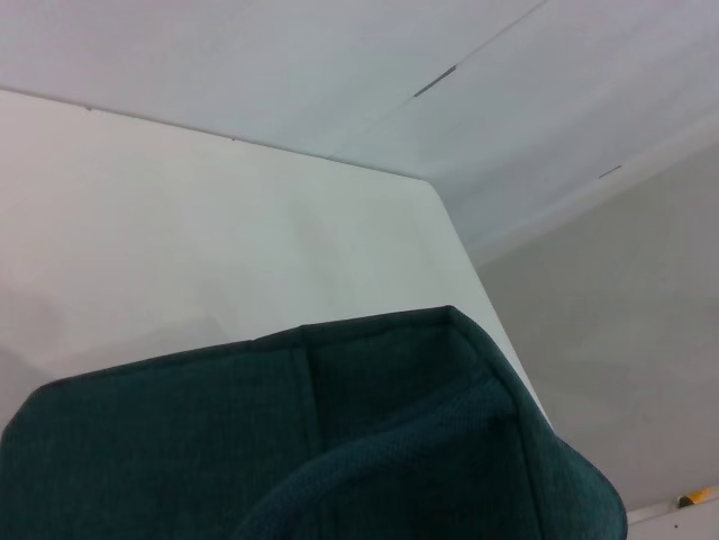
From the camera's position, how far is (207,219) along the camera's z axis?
464 mm

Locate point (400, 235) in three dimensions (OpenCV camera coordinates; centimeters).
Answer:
(4.9, -3.9, 70.0)

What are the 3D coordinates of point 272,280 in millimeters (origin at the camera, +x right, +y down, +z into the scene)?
(-58, 5, 492)

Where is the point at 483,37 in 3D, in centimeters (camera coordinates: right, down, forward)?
(10.0, -18.1, 52.9)

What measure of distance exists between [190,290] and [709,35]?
61.0cm

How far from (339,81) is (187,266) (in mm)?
185

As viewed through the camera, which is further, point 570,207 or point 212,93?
point 570,207

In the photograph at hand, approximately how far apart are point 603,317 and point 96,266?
1.363 metres

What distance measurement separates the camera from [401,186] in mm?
754

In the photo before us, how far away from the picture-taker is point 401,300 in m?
0.637

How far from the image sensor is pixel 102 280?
37.2 cm

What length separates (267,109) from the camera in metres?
0.506

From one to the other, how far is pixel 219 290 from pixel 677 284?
1.283 meters

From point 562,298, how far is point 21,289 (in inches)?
54.81

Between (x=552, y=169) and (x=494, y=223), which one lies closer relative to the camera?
(x=552, y=169)

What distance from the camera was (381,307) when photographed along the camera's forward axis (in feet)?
1.979

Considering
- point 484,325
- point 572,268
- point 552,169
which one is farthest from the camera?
point 572,268

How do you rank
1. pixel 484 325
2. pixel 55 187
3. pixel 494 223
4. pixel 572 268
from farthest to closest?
pixel 572 268 → pixel 494 223 → pixel 484 325 → pixel 55 187

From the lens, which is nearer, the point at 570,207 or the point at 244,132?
the point at 244,132

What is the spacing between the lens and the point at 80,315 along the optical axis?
0.351 meters

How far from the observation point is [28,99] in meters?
0.387

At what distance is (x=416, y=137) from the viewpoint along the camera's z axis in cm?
67.5

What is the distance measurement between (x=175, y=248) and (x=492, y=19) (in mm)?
284
